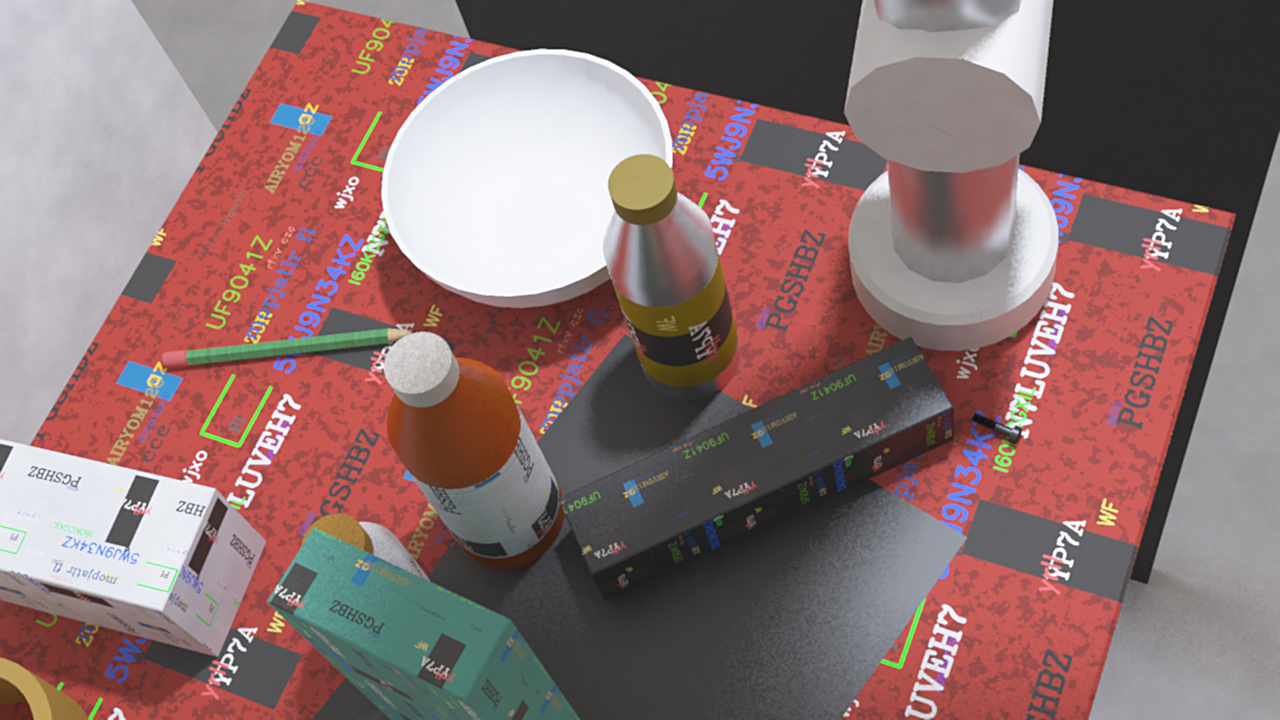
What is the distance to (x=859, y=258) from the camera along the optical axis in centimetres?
85.0

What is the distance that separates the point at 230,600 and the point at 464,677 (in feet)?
0.843

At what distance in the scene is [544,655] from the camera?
0.813 m

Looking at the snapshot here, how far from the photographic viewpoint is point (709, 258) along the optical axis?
0.773m

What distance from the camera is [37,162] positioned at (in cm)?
112.0

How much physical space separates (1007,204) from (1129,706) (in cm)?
102.7

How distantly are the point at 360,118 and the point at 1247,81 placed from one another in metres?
0.539

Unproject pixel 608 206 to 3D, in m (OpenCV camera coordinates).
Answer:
(-0.018, -0.087, 0.928)

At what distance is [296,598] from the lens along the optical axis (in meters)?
0.657

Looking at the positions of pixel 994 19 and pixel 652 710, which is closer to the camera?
pixel 994 19

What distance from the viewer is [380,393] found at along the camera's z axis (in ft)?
2.955

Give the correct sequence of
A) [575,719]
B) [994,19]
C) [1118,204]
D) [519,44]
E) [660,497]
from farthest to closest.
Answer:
1. [519,44]
2. [1118,204]
3. [660,497]
4. [575,719]
5. [994,19]

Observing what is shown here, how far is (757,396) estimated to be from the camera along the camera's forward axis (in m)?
0.862

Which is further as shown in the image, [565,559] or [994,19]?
[565,559]

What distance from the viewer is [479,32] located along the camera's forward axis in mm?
1293

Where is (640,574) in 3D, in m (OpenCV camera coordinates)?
(0.000, 0.106, 0.811)

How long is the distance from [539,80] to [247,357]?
22.6 centimetres
